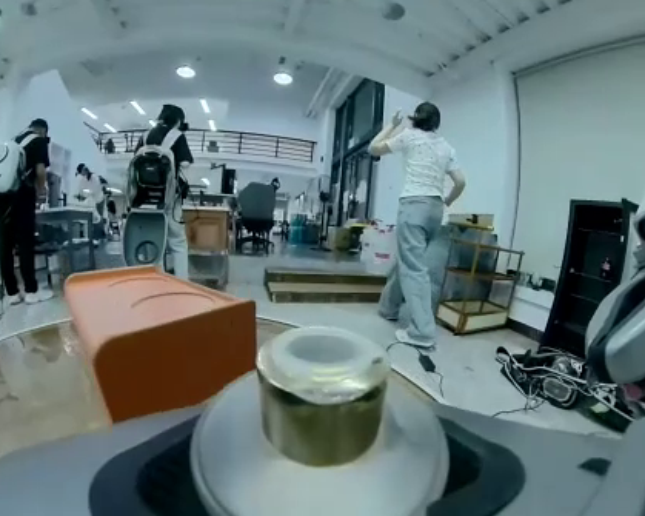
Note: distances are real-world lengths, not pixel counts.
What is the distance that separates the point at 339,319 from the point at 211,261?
1407 millimetres

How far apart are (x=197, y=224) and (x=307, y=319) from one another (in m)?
1.293

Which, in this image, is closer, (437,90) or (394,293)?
(394,293)

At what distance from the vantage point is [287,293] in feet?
6.469

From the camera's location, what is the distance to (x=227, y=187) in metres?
3.291

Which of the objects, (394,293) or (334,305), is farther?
(334,305)

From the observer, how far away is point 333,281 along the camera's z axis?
7.983 feet

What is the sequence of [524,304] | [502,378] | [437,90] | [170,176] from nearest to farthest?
1. [502,378]
2. [170,176]
3. [524,304]
4. [437,90]

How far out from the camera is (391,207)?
12.596 ft

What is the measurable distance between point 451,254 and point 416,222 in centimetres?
55.8

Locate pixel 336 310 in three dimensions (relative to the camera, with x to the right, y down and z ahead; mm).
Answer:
(118, 435, 1900)

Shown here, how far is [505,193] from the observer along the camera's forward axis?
1.930 m

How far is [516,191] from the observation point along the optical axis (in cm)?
196.5

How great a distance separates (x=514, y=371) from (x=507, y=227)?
1.552 m

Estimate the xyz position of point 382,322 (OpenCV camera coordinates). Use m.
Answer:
(0.462, 0.487, 1.703)

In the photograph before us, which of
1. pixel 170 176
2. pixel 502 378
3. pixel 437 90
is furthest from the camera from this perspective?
pixel 437 90

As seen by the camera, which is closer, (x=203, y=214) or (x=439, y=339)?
(x=439, y=339)

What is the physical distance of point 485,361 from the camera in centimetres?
119.4

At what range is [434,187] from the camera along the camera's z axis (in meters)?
1.464

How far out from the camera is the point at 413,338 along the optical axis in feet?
4.546

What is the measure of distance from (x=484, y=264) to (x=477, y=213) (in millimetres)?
653

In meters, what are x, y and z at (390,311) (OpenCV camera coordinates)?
(0.542, 0.422, 1.783)

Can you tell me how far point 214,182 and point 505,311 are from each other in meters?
3.901
